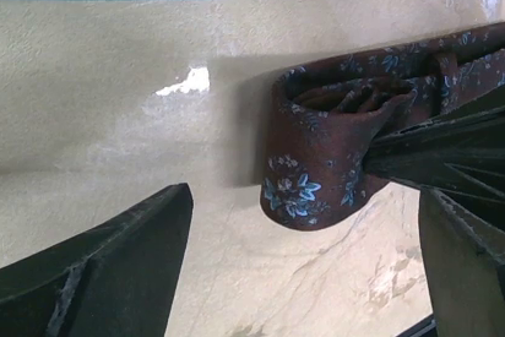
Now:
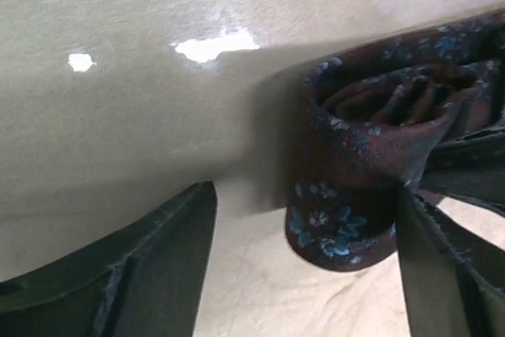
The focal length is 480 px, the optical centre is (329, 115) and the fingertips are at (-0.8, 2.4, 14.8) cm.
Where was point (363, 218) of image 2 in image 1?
[317, 184]
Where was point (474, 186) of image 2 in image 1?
[408, 169]
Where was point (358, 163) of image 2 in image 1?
[311, 138]
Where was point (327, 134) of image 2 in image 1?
[290, 116]
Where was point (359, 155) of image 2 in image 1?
[312, 132]
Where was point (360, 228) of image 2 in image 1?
[316, 192]
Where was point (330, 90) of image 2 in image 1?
[297, 92]
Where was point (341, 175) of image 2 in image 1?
[300, 149]
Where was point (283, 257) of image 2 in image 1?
[258, 228]
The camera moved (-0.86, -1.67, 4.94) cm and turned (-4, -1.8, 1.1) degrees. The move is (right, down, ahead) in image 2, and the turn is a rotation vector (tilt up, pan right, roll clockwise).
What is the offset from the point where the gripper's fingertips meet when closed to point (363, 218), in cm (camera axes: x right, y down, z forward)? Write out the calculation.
In image 1: (317, 184)
Lens distortion: small
With the camera's turn undone = (317, 184) rotated by (4, 1.8, -1.1) degrees = (333, 150)
Shift in y = 150 − 218 = -68 px
Pixels from centre = 150 − 115 = 35 px
Depth = (focal length × move down − pixels from centre × move ahead) ÷ shift = (480 × (-1.67) − 35 × 4.94) ÷ (-68) = (-801.6 − 172.9) ÷ (-68) = -974.5 ÷ (-68) = 14.3 cm
Right of the camera = (x − centre x) × depth ÷ focal length = (363 − 329) × 14.3 ÷ 480 = 1.0 cm
Down from the camera = (y − centre y) × depth ÷ focal length = (218 − 115) × 14.3 ÷ 480 = 3.1 cm
Offset = (right, down, depth) − fingertips = (1.0, 3.1, 14.3) − (-0.8, 2.4, 14.8) = (1.8, 0.7, -0.5) cm
Between the fingers? yes
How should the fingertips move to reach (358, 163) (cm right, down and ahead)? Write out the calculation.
In image 1: (311, 138)
Lens distortion: small
With the camera's turn undone = (311, 138) rotated by (4, 1.8, -1.1) degrees = (326, 105)
Shift in y = 105 − 163 = -58 px
Pixels from centre = 105 − 115 = -10 px
Depth = (focal length × move down − pixels from centre × move ahead) ÷ shift = (480 × (-1.67) − (-10) × 4.94) ÷ (-58) = (-801.6 − (-49.4)) ÷ (-58) = -752.2 ÷ (-58) = 13.0 cm
Right of the camera = (x − centre x) × depth ÷ focal length = (358 − 329) × 13.0 ÷ 480 = 0.8 cm
Down from the camera = (y − centre y) × depth ÷ focal length = (163 − 115) × 13.0 ÷ 480 = 1.3 cm
Offset = (right, down, depth) − fingertips = (0.8, 1.3, 13.0) − (-0.8, 2.4, 14.8) = (1.6, -1.1, -1.8) cm
Between the fingers? no
